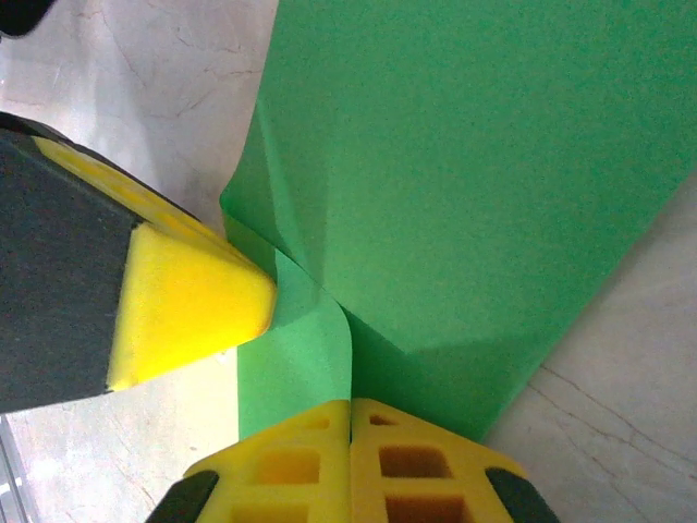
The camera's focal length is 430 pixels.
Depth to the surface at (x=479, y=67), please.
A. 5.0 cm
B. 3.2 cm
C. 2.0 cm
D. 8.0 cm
D
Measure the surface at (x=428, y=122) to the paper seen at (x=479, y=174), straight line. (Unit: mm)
16 mm.
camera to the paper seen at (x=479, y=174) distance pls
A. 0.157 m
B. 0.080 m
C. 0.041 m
B
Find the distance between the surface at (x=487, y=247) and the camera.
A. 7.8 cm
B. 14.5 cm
A
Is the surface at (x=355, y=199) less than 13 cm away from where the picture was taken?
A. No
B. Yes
B
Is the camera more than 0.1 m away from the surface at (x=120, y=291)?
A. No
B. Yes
A
